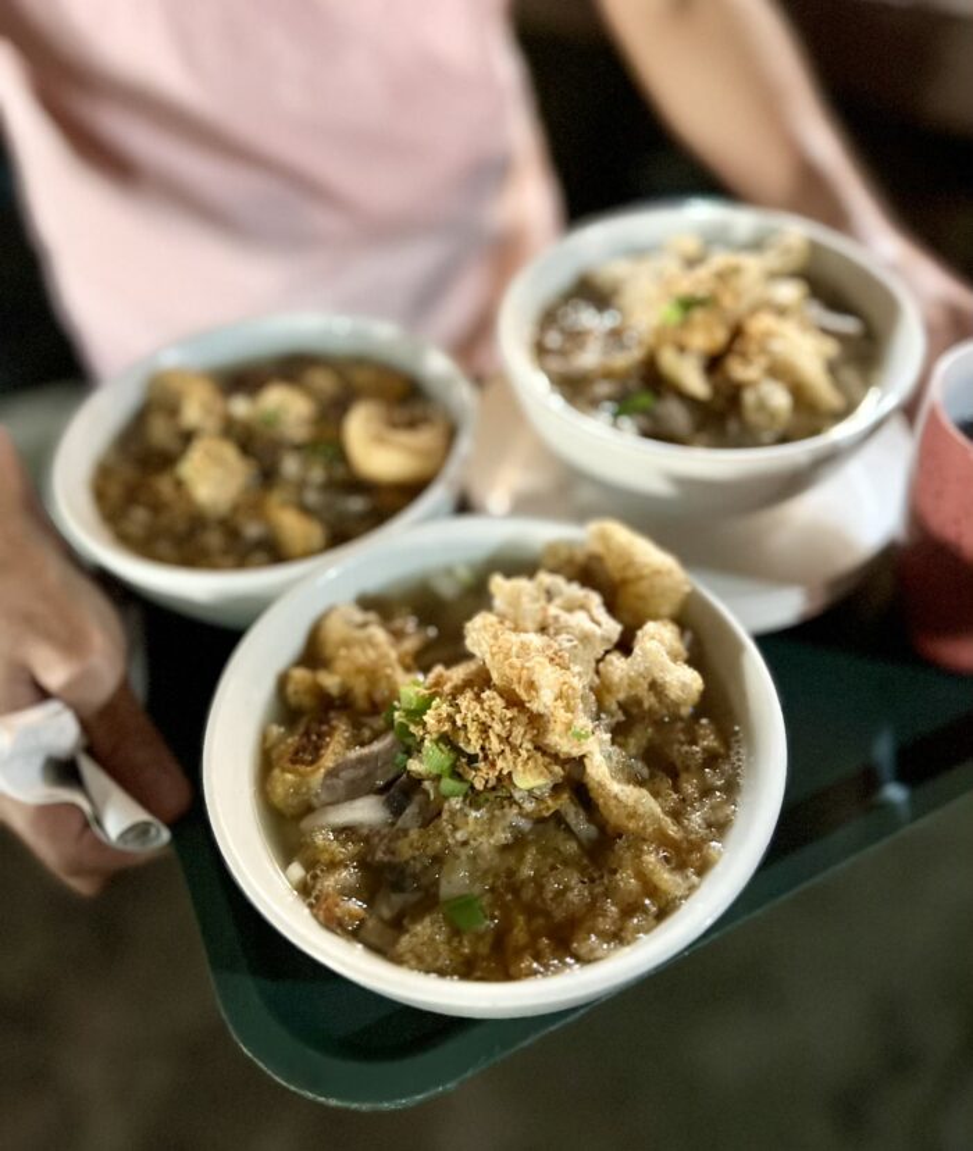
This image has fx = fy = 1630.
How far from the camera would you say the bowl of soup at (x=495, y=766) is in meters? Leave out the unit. 0.439
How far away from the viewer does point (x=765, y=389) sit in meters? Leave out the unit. 0.544
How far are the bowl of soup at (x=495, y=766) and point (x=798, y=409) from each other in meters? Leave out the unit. 0.188
